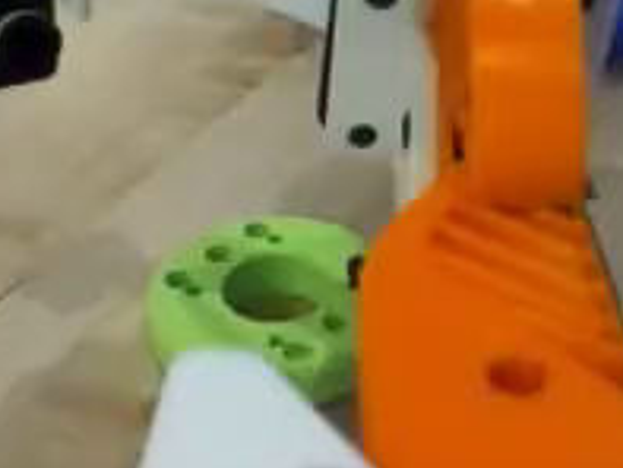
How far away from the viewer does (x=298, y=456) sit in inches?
5.43

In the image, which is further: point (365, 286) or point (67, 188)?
point (67, 188)

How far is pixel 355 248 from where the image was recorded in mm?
424

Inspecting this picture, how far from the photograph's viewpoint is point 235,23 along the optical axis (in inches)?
24.08

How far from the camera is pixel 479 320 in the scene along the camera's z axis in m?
0.16

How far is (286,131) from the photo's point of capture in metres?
0.53

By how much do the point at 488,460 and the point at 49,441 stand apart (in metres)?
0.27

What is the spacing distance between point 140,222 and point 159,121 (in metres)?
0.08

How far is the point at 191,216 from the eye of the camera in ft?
1.56

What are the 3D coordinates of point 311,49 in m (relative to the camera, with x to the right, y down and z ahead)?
(0.001, -0.094, 0.589)

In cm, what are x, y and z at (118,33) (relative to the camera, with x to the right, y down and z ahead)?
(-9.7, -10.3, 60.4)

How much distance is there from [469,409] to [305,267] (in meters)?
0.28

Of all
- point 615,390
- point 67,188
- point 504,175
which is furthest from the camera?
point 67,188

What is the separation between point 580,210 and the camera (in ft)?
0.58

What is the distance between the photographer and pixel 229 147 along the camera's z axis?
51.9cm

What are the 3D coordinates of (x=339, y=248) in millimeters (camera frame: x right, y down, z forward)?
(11, 5, 425)

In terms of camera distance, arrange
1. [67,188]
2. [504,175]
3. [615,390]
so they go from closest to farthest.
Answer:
[615,390], [504,175], [67,188]

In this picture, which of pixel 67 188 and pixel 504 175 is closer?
pixel 504 175

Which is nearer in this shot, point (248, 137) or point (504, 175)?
point (504, 175)

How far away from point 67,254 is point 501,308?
319 millimetres

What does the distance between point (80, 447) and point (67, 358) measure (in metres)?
0.04

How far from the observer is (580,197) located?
0.18m

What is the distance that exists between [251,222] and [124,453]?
0.340 feet
